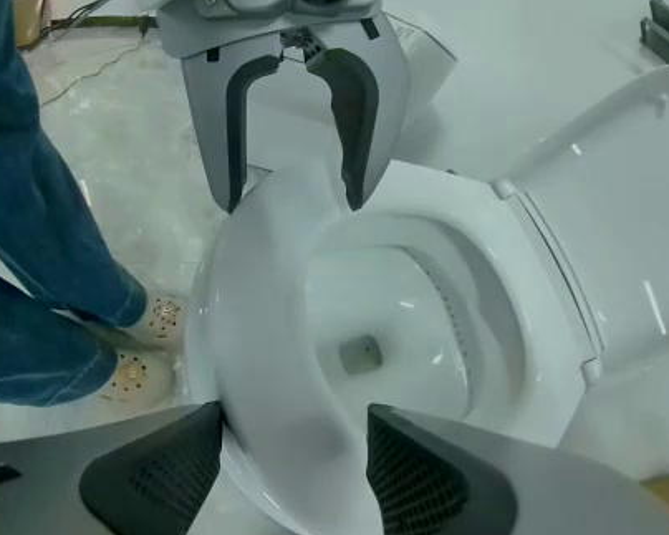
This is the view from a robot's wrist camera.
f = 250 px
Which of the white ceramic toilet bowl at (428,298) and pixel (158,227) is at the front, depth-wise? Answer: The white ceramic toilet bowl at (428,298)
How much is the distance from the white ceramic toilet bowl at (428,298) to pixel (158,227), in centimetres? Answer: ~63.5 cm
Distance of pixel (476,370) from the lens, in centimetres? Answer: ~34.4 cm
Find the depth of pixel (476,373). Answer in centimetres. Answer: ~34.2 cm
